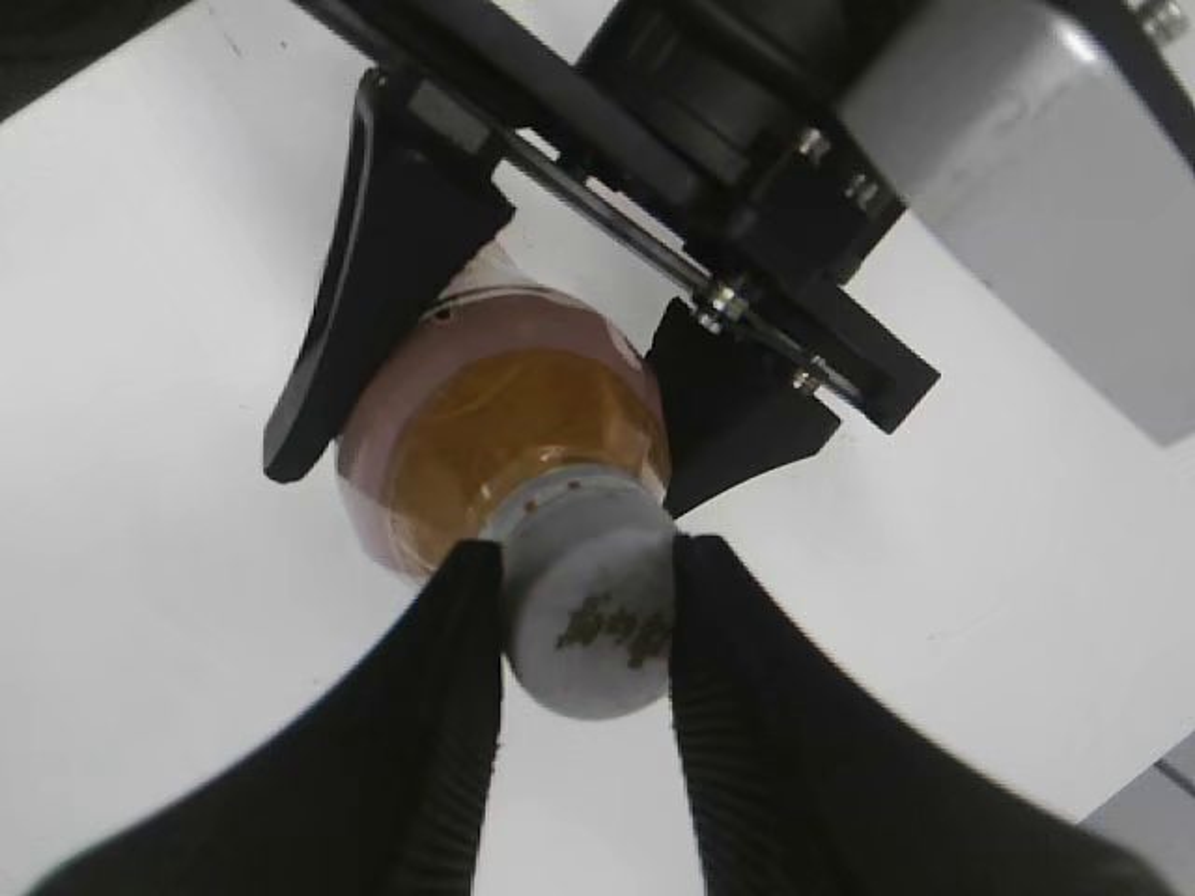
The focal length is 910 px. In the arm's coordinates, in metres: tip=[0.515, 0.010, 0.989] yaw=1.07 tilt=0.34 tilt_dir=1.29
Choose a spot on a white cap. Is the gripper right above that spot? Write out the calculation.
White cap: pixel (594, 622)
Spot straight below the gripper: (593, 605)
Error right in the picture ≈ -0.001 m
Error up in the picture ≈ 0.000 m
Picture right, in the arm's axes = (cos(yaw), sin(yaw)) = (cos(1.07), sin(1.07)) = (0.480, 0.877)
Picture up, in the arm's axes = (-sin(yaw), cos(yaw)) = (-0.877, 0.480)
Move = error right × picture right + error up × picture up = -0.001 × (0.480, 0.877) + 0.000 × (-0.877, 0.480) = (0.000, -0.001) m
Goal = tip + move = (0.515, 0.010) + (0.000, -0.001) = (0.515, 0.009) m
Distance to move = √(0.000² + (-0.001)²) = 0.001 m
Lined up (within 0.02 m)? 0.001 < 0.02, so yes
